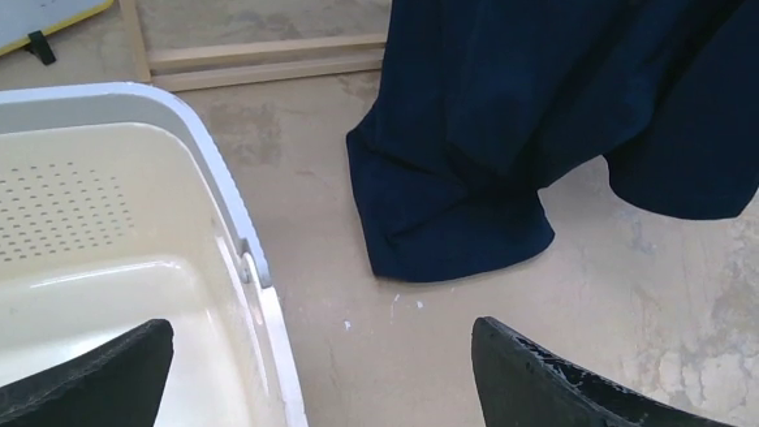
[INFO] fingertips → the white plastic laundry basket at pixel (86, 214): 0.27 metres.
